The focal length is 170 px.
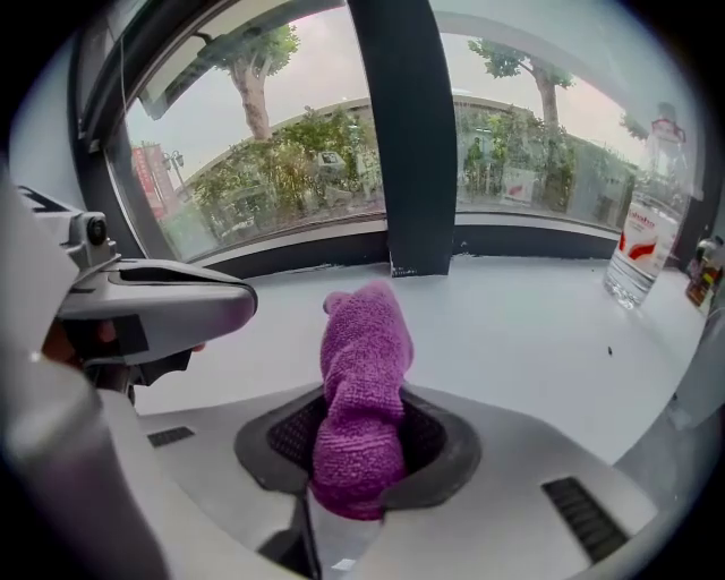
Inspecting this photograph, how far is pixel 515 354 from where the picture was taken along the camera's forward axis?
117mm

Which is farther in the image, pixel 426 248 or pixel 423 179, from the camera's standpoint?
pixel 426 248

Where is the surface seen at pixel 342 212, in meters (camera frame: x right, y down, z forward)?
(-0.037, -0.158, 0.303)

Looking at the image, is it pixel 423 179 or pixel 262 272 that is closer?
pixel 423 179

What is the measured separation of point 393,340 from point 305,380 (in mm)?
96

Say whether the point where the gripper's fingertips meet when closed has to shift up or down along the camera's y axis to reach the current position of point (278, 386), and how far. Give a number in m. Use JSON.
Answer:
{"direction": "down", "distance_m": 0.030}

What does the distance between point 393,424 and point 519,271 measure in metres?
0.266

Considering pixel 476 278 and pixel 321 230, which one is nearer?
pixel 476 278

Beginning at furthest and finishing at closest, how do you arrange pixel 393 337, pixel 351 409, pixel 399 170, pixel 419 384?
pixel 399 170 → pixel 419 384 → pixel 393 337 → pixel 351 409

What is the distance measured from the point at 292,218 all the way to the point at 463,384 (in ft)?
1.238

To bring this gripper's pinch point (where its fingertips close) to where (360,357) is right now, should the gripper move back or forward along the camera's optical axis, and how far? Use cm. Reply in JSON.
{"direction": "back", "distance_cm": 2.7}

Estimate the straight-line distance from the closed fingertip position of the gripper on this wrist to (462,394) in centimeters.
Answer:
8.4

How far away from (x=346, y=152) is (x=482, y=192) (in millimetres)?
255

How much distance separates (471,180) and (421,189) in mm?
195

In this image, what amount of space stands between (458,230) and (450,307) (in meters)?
0.124

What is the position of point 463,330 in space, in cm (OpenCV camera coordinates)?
(9.7, 3.3, 14.9)

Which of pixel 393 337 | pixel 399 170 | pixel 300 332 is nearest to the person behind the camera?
pixel 393 337

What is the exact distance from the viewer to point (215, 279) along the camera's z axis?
0.083 meters

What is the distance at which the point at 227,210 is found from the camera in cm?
31.3

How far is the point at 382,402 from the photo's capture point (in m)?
0.064

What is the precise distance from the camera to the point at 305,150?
23.8 cm

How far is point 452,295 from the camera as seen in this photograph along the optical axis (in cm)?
18.6

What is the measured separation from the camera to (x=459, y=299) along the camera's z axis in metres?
0.178

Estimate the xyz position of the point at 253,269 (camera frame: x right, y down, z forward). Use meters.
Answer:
(-0.208, -0.051, 0.292)

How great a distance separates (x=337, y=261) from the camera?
26.8cm

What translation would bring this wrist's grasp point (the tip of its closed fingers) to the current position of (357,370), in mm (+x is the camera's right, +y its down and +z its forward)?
(5, -19, -32)

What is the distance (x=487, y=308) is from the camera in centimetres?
16.1
